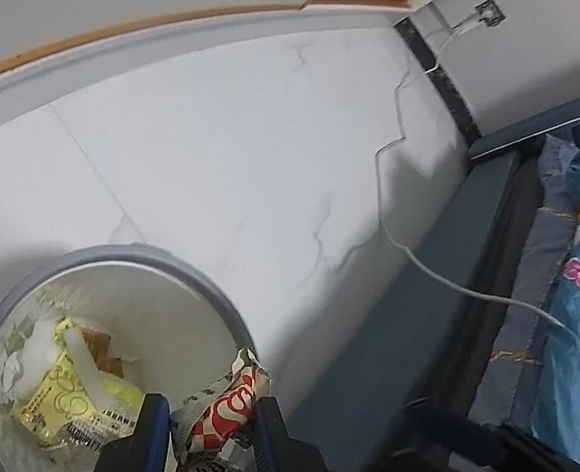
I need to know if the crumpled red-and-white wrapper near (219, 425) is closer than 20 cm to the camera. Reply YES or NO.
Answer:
YES.
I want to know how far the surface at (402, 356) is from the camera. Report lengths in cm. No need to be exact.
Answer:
50 cm.
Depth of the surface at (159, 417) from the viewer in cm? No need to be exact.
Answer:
9 cm.
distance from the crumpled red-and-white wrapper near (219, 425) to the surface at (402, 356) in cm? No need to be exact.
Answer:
45 cm.
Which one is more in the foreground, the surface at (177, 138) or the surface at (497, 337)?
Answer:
The surface at (497, 337).
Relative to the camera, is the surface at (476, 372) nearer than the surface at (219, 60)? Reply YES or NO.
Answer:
YES.
